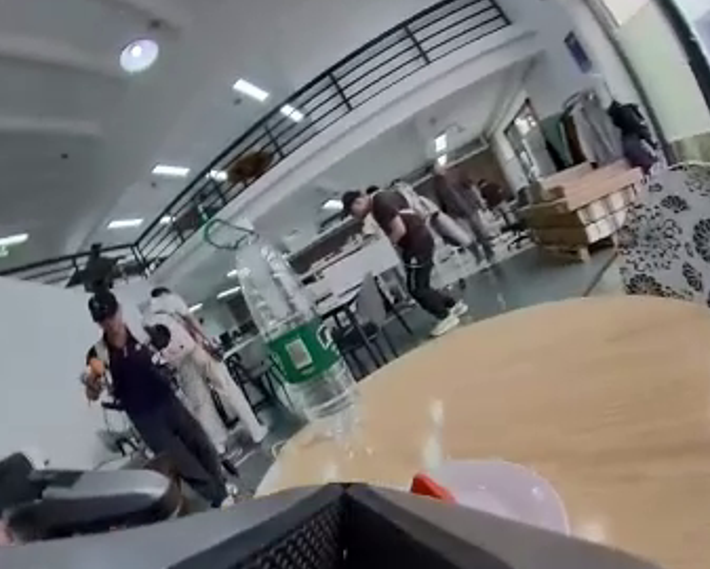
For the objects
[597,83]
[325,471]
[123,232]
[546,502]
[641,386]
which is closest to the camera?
[546,502]

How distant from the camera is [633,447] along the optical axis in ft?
0.542

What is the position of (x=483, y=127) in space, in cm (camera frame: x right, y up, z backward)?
(215.5, 269.5, -505.0)

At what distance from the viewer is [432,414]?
0.345 metres

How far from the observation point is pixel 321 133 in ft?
13.285

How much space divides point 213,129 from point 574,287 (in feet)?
16.745

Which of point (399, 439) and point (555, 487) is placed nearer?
point (555, 487)

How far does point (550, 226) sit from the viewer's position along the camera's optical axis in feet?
9.251

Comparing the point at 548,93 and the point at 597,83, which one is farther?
the point at 548,93

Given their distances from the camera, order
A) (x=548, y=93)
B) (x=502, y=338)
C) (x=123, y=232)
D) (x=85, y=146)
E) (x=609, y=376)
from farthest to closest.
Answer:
(x=123, y=232) > (x=85, y=146) > (x=548, y=93) > (x=502, y=338) > (x=609, y=376)

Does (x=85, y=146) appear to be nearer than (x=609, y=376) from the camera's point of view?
No

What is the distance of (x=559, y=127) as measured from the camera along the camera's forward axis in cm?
301.4

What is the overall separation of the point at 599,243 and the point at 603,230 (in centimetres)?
14.3

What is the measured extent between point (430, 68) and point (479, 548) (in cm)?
443.3

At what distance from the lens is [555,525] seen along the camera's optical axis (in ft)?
0.477

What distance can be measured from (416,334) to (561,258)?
161.1cm

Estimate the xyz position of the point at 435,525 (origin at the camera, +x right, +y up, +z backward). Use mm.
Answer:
(21, -62, -67)

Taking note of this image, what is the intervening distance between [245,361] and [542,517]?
326.5cm

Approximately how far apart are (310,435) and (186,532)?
41.3 centimetres

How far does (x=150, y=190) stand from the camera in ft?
16.149

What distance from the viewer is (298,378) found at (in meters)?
0.393

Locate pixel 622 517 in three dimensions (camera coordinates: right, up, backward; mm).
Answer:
(161, -131, -125)

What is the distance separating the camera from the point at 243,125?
458.2 centimetres
